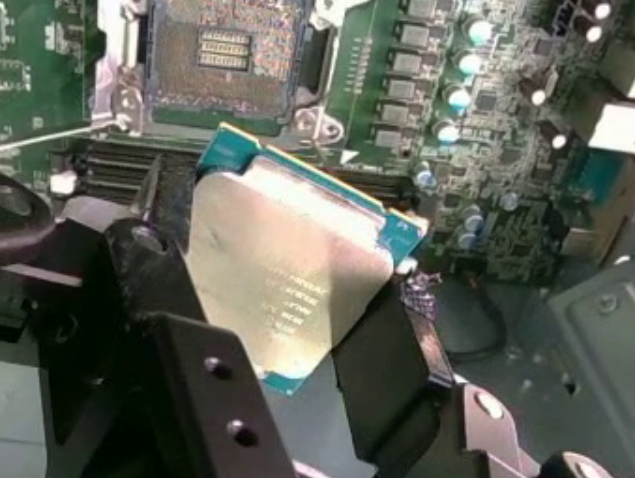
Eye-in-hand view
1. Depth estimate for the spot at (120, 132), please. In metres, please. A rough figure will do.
0.30 metres
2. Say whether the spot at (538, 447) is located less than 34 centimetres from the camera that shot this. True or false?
True
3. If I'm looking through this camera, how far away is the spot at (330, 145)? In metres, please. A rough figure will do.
0.31 metres
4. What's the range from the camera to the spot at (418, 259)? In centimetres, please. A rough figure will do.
35 centimetres
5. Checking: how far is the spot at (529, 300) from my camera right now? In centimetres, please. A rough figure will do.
33 centimetres
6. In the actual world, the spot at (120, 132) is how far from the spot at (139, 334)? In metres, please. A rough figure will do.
0.22 metres
